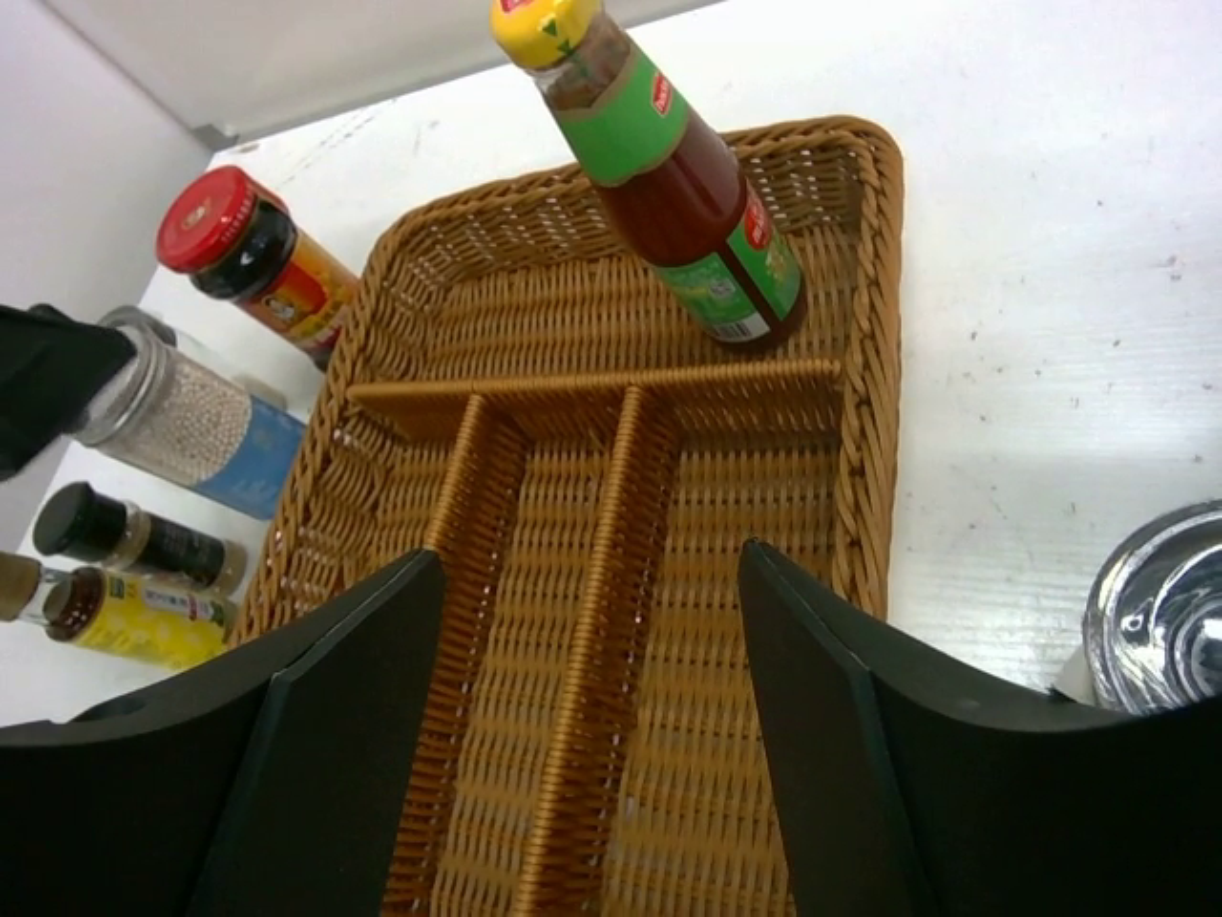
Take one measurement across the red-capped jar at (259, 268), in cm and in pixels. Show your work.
Real span: about 5.3 cm
Edges: (236, 302), (292, 222)
Span in pixels = sqrt((292 - 236)^2 + (302 - 222)^2) = 98 px
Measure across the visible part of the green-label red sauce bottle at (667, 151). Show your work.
Real span: about 4.5 cm
Edges: (601, 194), (709, 126)
Span in pixels = sqrt((709 - 601)^2 + (194 - 126)^2) = 128 px
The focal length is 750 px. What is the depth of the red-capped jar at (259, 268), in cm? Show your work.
Depth = focal length * real span / span in pixels = 750 * 5.3 / 98 = 40.6 cm
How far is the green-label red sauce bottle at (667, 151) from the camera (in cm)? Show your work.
Depth = focal length * real span / span in pixels = 750 * 4.5 / 128 = 26.4 cm
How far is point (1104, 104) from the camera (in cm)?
34.1
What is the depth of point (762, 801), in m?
0.279
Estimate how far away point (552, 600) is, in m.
0.352
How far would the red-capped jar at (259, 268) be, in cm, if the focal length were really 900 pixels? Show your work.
Depth = focal length * real span / span in pixels = 900 * 5.3 / 98 = 48.7 cm
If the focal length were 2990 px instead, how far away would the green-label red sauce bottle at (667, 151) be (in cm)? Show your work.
Depth = focal length * real span / span in pixels = 2990 * 4.5 / 128 = 105.1 cm
